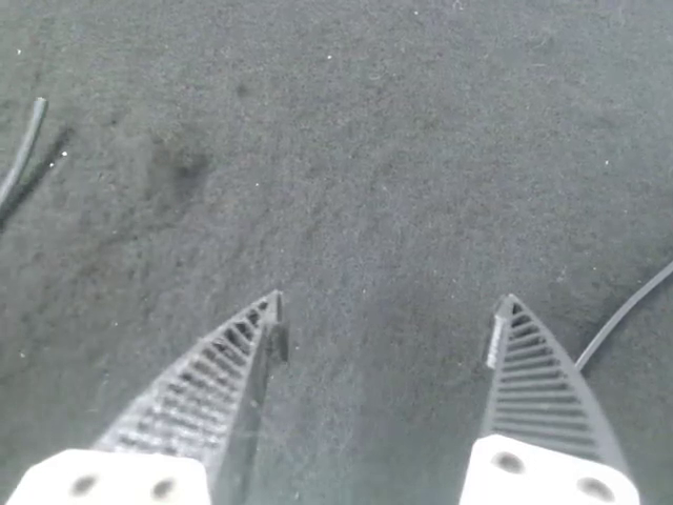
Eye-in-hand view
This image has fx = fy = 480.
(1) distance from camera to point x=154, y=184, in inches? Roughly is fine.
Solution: 8 inches
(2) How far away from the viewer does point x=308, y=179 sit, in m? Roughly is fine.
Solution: 0.19 metres
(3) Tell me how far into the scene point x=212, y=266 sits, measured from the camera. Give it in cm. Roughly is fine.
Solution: 18 centimetres
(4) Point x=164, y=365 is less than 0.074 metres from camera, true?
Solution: No
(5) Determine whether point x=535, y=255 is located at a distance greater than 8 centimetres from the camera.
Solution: Yes
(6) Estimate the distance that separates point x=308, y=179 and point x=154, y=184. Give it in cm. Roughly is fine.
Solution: 6 centimetres
